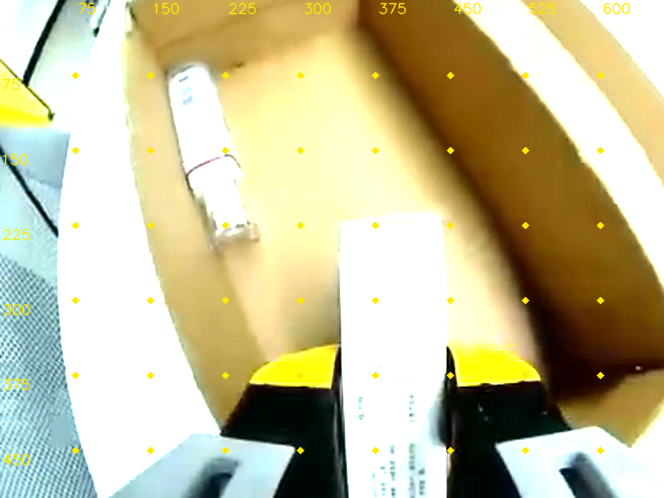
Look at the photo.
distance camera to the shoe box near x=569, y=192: 13.0 centimetres
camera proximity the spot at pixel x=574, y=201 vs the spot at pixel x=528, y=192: The spot at pixel x=574, y=201
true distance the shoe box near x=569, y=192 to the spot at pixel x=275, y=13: 20.2 centimetres
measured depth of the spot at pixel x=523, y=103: 13.2 centimetres
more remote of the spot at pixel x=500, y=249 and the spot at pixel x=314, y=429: The spot at pixel x=500, y=249
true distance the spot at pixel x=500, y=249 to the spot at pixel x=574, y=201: 6.8 centimetres
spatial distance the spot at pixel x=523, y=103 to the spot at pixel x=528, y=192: 4.5 centimetres
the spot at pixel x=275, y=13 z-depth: 20.3 centimetres
